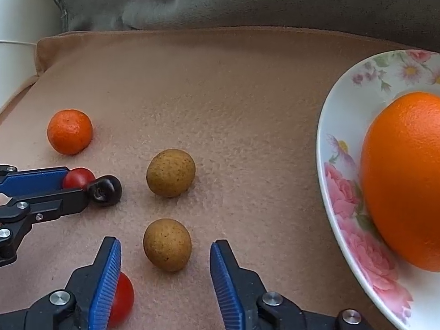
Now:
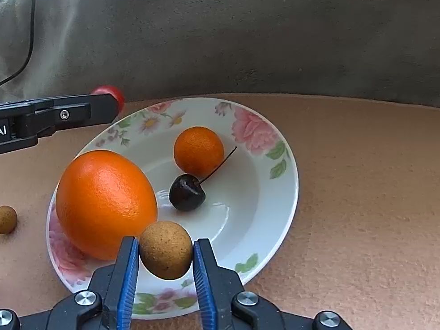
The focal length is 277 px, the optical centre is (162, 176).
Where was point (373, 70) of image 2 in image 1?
out of view
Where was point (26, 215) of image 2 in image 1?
[210, 169]
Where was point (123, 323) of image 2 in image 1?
on the gripper
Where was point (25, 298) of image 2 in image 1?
hidden
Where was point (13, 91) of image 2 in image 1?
out of view
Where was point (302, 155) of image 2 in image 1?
out of view
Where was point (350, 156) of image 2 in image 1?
out of view
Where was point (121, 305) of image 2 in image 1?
on the gripper
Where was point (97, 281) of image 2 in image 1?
on the gripper
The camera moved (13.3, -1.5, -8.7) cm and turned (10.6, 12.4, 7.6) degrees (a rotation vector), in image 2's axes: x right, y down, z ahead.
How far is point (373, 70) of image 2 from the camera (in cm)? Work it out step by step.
Same point in image 1: out of view, so can't triangulate
Depth by eye ≈ 16.3 cm
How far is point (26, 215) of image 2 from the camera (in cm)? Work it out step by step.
Same point in image 1: (210, 169)
Lens distortion: too large to triangulate
Depth by eye ≈ 25.5 cm
